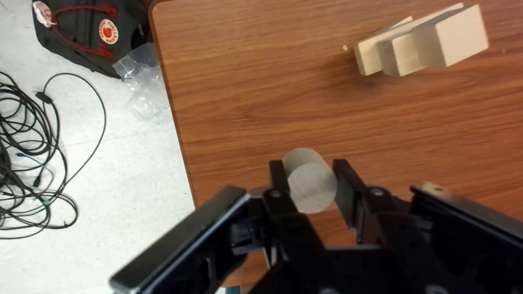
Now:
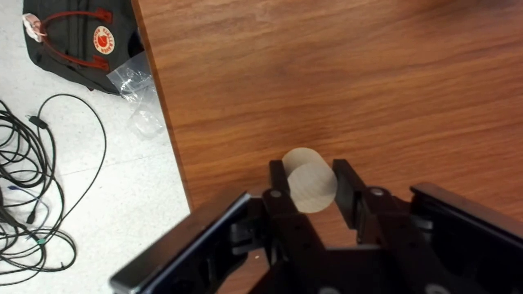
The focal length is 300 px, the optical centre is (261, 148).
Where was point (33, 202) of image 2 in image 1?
[39, 168]
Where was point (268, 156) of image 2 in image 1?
[237, 163]
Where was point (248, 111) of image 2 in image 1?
[226, 138]
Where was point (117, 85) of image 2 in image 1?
[119, 73]
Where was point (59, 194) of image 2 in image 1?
[63, 162]
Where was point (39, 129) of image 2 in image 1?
[44, 103]
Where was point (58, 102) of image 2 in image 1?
[62, 80]
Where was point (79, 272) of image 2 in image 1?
[80, 230]
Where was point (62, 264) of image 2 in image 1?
[65, 223]
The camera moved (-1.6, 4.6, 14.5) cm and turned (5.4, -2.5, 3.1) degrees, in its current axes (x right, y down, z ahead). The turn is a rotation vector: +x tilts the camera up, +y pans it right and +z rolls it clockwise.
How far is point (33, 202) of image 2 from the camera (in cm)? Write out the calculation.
Same point in image 1: (39, 168)
Lens distortion: small
Corrected for the turn = (39, 168) rotated by (-5.4, 2.5, -3.1) degrees = (58, 207)
Parallax in x = 58 - 33 = 25 px
Pixels from centre = 58 - 261 = -203 px
Depth = (focal length · move right - pixels from centre · move ahead) / parallax = (300 · (-1.6) - (-203) · 14.5) / 25 = (-480 - (-2943.5)) / 25 = 2463.5 / 25 = 98.5 cm
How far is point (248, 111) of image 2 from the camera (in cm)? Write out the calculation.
Same point in image 1: (226, 138)
Lens distortion: small
Corrected for the turn = (226, 138) rotated by (-5.4, 2.5, -3.1) degrees = (239, 168)
Parallax in y = 168 - 111 = 57 px
Pixels from centre = 168 - 148 = 20 px
Depth = (focal length · move down - pixels from centre · move ahead) / parallax = (300 · 4.6 - 20 · 14.5) / 57 = (1380 - 290) / 57 = 1090 / 57 = 19.1 cm
